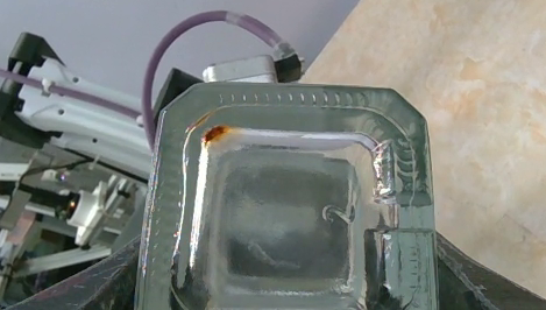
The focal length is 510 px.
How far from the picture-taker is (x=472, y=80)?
54.8 centimetres

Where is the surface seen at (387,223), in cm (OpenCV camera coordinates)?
(2.4, 1.4, 10.4)

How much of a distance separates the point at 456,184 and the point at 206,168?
45.2 centimetres

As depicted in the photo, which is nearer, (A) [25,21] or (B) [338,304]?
(B) [338,304]

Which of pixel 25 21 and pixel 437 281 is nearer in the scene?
pixel 437 281

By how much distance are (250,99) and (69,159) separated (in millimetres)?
922

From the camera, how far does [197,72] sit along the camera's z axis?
3.025ft

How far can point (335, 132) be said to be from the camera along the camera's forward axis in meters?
0.11

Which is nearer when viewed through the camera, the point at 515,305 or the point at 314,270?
the point at 515,305

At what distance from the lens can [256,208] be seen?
0.11 meters

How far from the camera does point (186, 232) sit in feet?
0.34

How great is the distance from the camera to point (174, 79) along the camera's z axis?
39.9cm

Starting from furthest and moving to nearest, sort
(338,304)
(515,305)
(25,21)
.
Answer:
(25,21)
(338,304)
(515,305)

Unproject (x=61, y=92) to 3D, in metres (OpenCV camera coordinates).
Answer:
(-0.202, -0.060, 0.495)

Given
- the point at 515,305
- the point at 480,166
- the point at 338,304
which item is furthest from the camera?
the point at 480,166

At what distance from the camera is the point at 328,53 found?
854 mm

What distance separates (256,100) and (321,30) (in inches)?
33.03

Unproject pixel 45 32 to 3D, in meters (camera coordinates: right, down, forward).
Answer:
(-0.363, -0.197, 0.832)

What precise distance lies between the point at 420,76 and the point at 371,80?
9.9 cm

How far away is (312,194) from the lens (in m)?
0.11

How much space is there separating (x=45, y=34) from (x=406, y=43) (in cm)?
57.1

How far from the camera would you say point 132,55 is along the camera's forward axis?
34.66 inches

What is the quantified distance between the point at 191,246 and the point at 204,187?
13 mm
